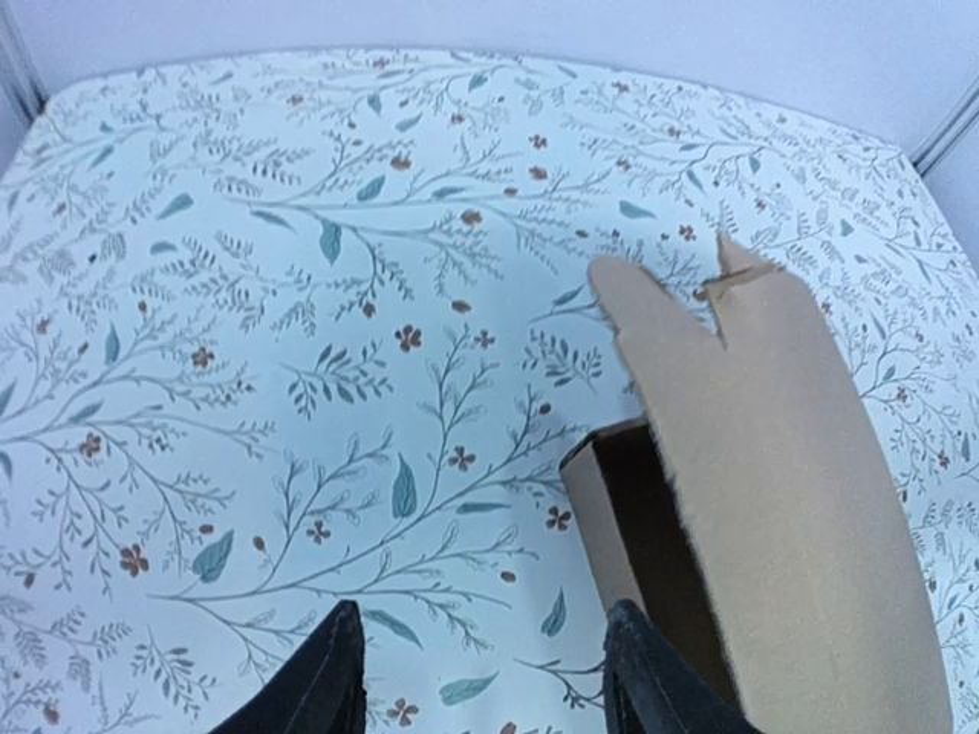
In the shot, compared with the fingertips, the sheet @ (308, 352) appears higher.
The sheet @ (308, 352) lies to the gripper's left.
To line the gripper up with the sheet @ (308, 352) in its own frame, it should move 105 millimeters to the left and 34 millimeters down.
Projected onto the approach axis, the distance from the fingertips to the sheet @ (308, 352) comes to 208 millimeters.
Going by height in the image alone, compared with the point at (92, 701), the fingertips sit higher.
